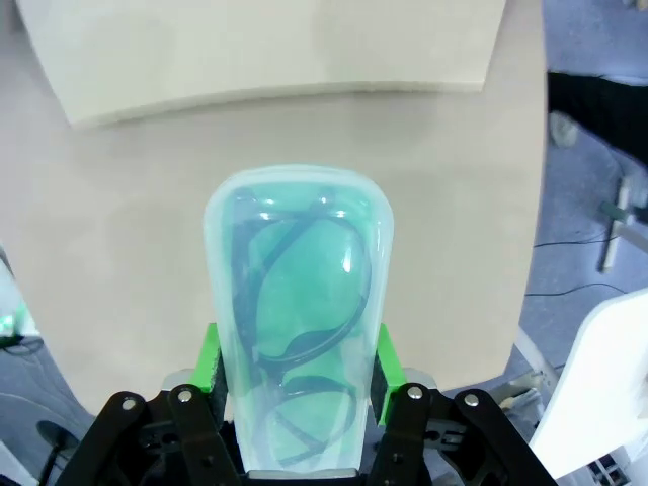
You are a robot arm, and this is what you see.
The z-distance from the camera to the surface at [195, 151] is 0.289 m.
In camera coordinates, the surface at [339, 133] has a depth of 0.295 m.
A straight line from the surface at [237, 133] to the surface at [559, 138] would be 1.412 m long.
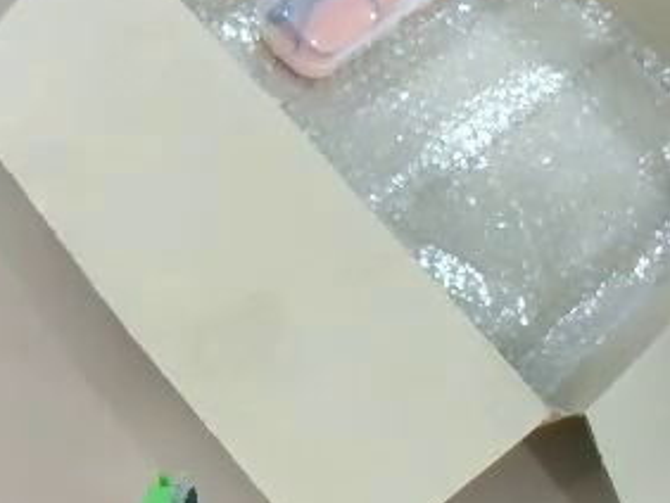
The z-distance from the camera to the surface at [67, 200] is 0.424 m.
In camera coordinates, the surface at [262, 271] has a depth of 0.392 m.
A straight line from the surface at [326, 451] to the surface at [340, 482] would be 0.016 m long.
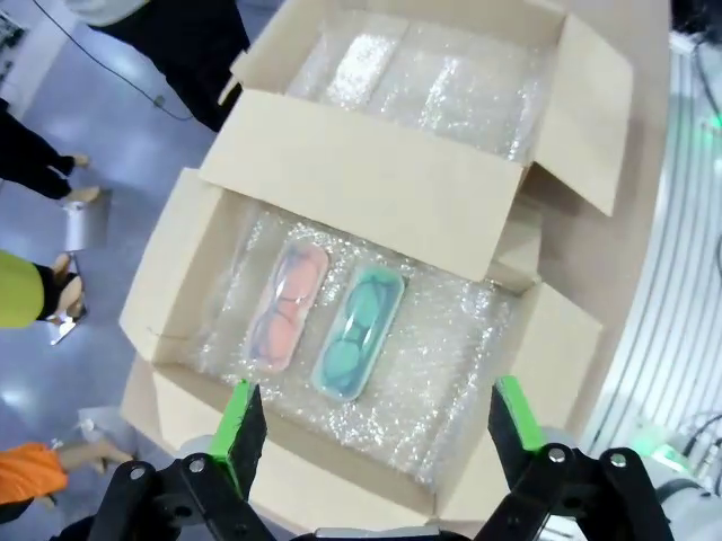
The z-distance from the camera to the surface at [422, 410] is 0.450 m.
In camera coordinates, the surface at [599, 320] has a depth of 0.430 m.
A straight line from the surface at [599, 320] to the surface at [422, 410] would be 0.238 m long.
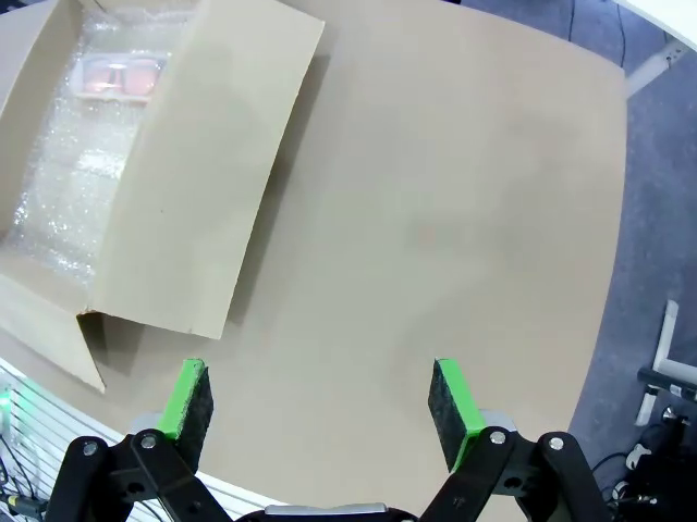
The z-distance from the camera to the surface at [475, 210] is 0.370 m.
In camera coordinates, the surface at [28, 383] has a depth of 0.415 m.
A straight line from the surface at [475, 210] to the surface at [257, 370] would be 0.268 m long.
